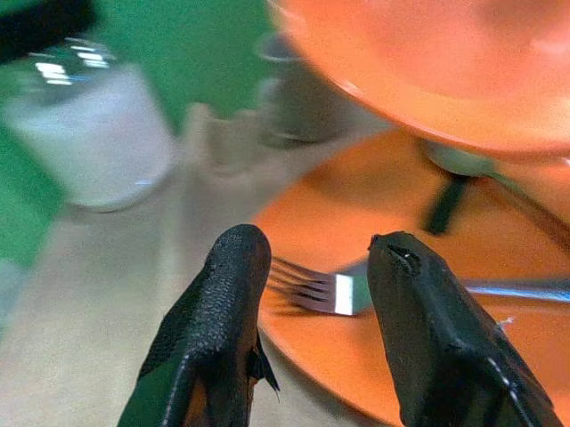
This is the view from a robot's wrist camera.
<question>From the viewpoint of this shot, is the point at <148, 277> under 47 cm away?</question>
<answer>yes</answer>
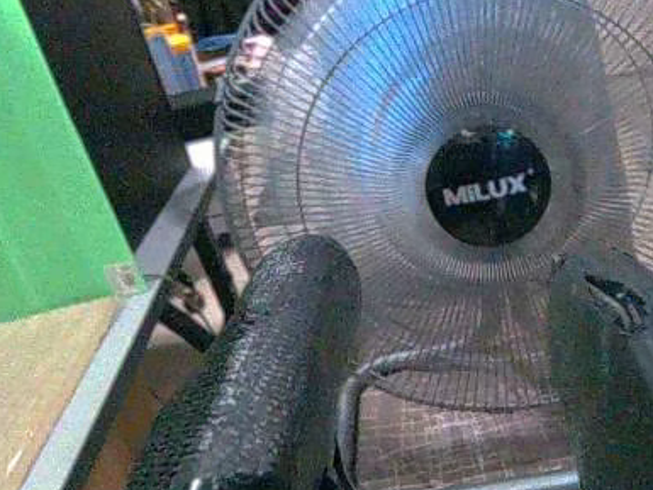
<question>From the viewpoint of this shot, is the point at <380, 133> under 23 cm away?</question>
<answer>no</answer>
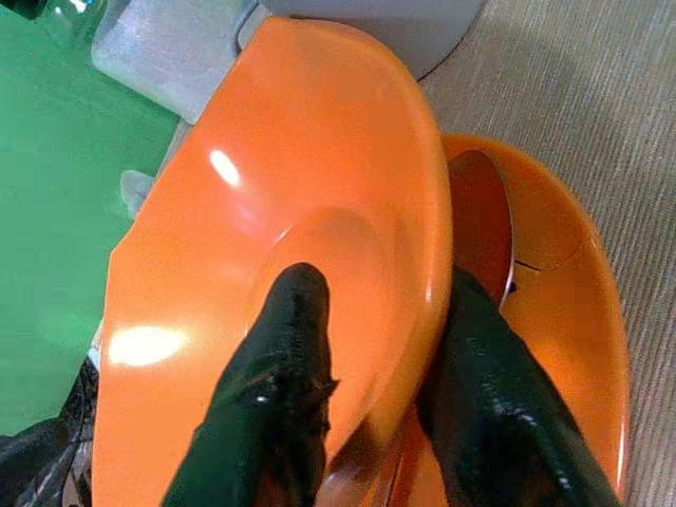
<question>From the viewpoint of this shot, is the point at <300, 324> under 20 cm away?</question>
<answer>yes</answer>
